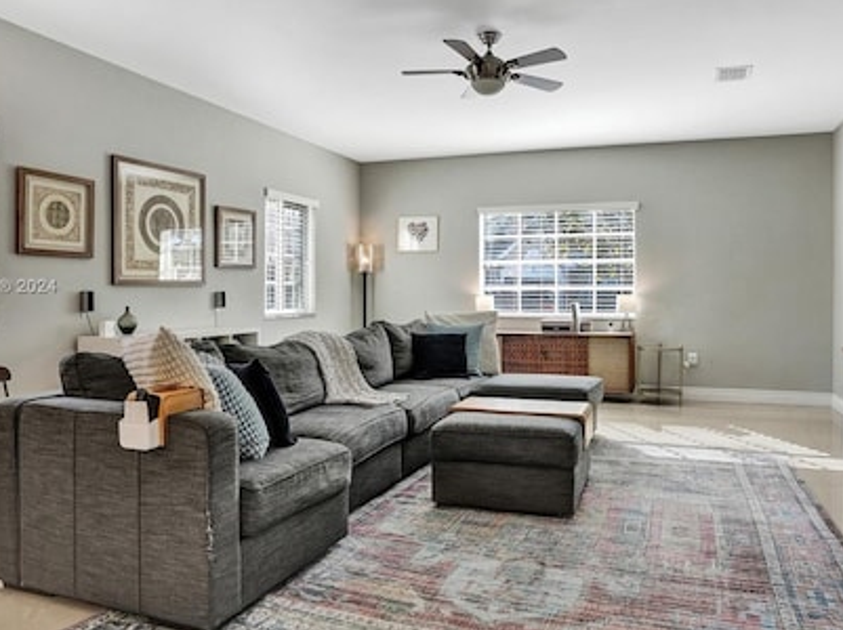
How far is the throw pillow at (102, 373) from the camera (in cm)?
255.1
